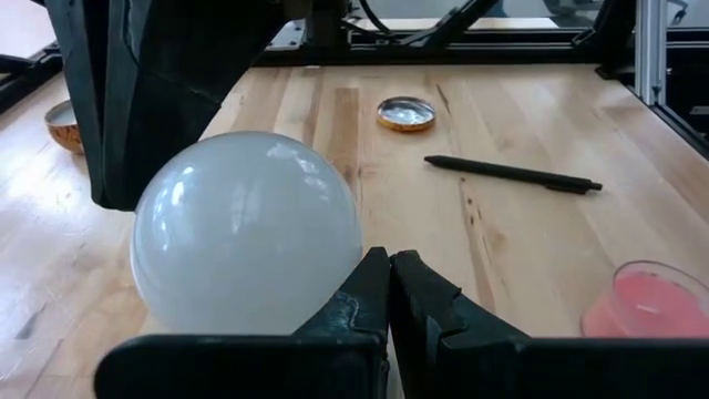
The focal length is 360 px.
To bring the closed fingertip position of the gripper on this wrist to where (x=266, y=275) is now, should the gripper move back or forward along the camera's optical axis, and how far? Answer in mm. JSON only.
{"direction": "back", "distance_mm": 19}

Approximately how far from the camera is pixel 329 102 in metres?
0.41

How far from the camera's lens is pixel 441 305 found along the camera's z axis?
0.07 m

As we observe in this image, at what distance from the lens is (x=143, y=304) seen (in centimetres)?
22.8

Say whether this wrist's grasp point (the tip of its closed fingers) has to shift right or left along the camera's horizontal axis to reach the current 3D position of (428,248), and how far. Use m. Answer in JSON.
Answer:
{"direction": "right", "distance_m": 0.041}

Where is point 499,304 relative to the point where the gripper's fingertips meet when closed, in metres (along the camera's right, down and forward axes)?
(0.079, 0.044, 0.115)

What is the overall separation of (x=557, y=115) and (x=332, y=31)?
28.3 cm

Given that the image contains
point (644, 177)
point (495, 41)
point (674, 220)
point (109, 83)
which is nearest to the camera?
point (109, 83)

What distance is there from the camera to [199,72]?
3.88 inches

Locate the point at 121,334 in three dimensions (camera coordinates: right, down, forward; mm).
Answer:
(-142, 79, 215)

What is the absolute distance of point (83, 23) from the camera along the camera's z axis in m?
0.09

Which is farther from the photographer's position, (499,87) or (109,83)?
(499,87)

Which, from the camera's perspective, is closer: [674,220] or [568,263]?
[568,263]

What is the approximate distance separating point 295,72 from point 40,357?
37.6 centimetres

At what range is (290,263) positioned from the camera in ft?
0.30

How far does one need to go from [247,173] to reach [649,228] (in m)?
0.30

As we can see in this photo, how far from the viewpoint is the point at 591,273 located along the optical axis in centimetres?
23.9

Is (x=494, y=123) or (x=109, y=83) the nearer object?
(x=109, y=83)

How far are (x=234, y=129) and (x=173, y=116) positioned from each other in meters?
0.29

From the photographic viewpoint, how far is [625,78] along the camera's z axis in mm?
426

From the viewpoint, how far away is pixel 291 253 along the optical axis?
92mm

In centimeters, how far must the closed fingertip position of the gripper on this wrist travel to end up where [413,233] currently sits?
16.0

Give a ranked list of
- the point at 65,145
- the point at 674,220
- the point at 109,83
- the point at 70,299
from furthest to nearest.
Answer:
the point at 65,145, the point at 674,220, the point at 70,299, the point at 109,83

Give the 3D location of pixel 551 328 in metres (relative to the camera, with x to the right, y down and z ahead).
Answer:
(0.116, 0.075, 0.212)

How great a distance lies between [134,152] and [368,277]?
0.07 meters

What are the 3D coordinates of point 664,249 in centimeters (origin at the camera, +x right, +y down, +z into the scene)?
(21.8, 3.3, 25.2)

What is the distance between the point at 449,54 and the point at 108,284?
1.439ft
